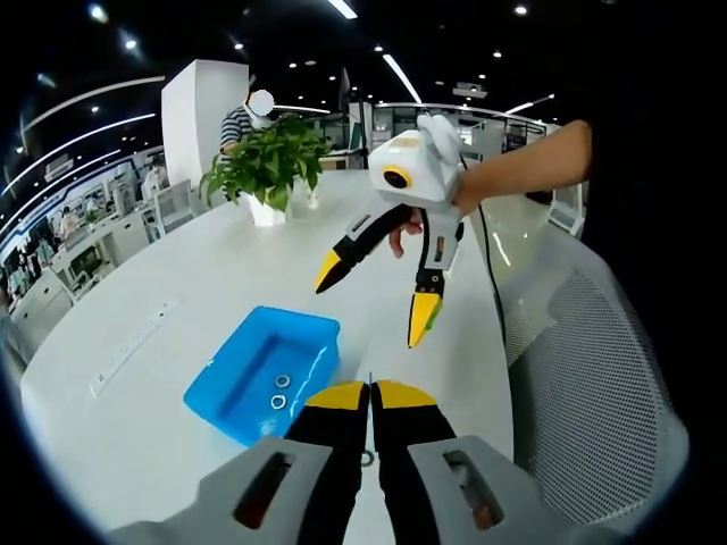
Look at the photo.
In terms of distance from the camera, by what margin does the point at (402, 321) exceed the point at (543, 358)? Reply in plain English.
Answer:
My estimate is 110 millimetres.
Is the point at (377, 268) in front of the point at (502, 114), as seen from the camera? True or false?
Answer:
True
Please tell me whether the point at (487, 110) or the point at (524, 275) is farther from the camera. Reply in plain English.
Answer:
The point at (487, 110) is the farther one.
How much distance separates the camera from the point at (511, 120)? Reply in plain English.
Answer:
About 4285 millimetres.
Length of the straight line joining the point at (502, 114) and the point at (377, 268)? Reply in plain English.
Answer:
Around 6481 millimetres.
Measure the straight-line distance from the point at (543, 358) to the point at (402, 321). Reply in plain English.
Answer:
208 millimetres or so.
